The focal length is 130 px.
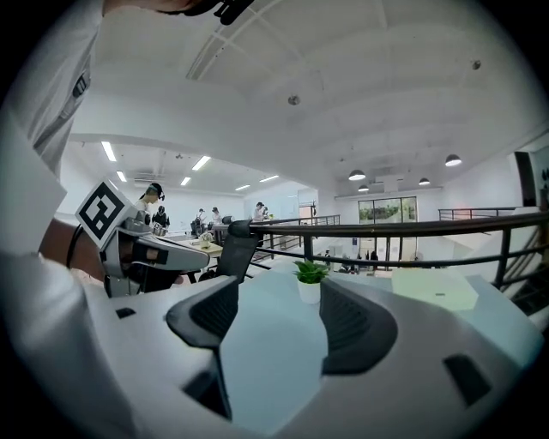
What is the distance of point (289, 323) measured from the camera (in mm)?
344

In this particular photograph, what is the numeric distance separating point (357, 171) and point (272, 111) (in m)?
2.84

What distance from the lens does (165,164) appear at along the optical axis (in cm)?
407.5

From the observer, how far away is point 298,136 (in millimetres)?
3628

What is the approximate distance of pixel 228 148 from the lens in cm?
204.4

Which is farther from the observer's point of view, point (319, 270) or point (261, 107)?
point (261, 107)

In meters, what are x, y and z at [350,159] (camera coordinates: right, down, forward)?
(2.971, -2.418, 4.727)

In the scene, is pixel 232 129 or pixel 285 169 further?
pixel 285 169

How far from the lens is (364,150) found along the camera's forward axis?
4025 mm

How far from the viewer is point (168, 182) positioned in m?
5.16

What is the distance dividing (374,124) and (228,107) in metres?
3.77

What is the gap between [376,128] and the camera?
2805mm

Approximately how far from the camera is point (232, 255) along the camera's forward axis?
1155 millimetres

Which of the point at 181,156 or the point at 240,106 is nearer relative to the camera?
the point at 240,106

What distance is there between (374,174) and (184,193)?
31.599ft

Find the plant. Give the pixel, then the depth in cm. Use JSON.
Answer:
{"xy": [310, 275], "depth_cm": 44.2}

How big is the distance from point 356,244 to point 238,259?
26.665 ft

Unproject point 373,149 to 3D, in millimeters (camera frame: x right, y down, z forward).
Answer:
(3509, -2508, 3854)
